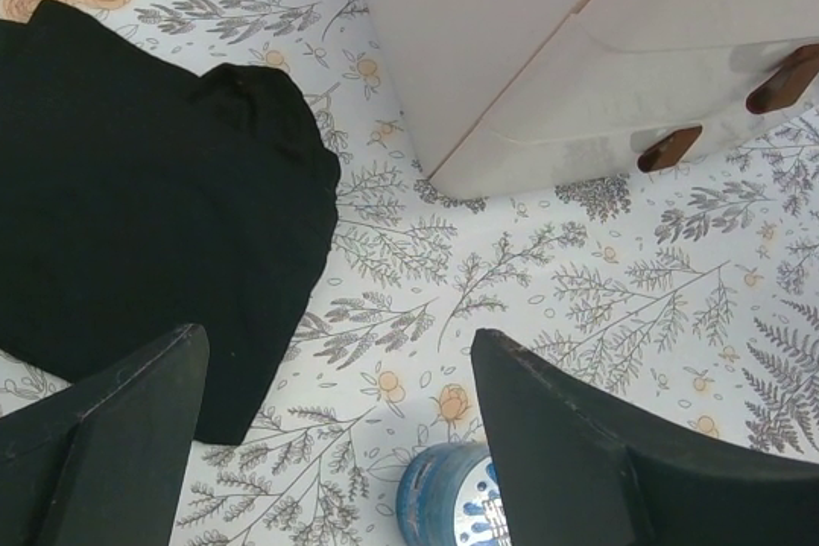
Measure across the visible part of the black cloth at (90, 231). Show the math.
Real size: about 17.3 cm
Edges: (31, 364), (166, 63)
Size in pixels = sqrt((166 - 31)^2 + (364 - 63)^2) = 330 px
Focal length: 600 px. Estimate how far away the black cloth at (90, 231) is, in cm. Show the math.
Distance from the camera = focal length * real size / size in pixels = 600 * 17.3 / 330 = 31.5 cm
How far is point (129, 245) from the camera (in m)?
0.292
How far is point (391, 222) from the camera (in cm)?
34.8
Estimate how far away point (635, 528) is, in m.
0.068
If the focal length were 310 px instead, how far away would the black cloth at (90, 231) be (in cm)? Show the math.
Distance from the camera = focal length * real size / size in pixels = 310 * 17.3 / 330 = 16.3 cm
